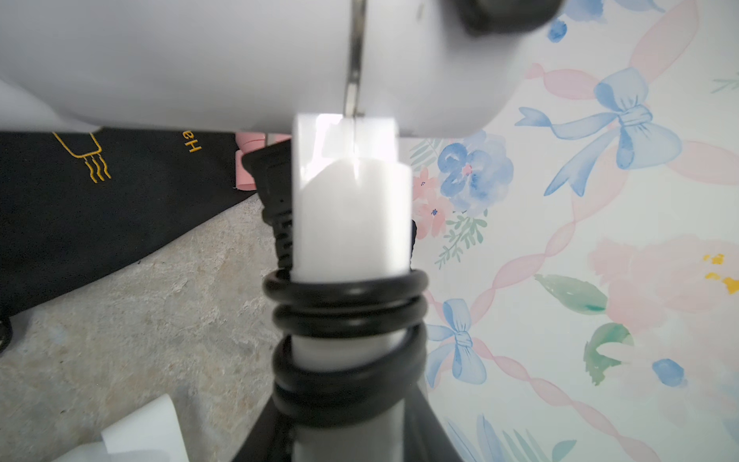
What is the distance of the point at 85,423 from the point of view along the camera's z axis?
180 millimetres

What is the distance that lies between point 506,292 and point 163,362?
47.6cm

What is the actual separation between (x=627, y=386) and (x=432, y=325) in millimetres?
266

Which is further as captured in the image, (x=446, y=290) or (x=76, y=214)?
(x=446, y=290)

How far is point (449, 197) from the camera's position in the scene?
53.7 centimetres

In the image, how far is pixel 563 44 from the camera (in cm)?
46.0

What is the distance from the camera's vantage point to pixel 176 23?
0.04 m

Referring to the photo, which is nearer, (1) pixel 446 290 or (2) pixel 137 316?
(2) pixel 137 316

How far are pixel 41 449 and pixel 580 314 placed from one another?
1.890 feet

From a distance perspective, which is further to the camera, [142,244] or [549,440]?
[549,440]

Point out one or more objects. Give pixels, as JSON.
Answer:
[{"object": "wound black cord", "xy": [344, 304]}]

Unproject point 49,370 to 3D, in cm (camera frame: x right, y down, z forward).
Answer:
(-22.5, 9.2, 17.1)

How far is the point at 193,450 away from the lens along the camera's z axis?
0.23 meters

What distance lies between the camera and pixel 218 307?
10.41 inches

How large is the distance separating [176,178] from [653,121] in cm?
60.1

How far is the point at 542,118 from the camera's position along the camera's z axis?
0.46 m

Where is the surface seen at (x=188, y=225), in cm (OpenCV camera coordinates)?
(-18.2, -0.5, 25.3)

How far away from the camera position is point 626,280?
0.38 m
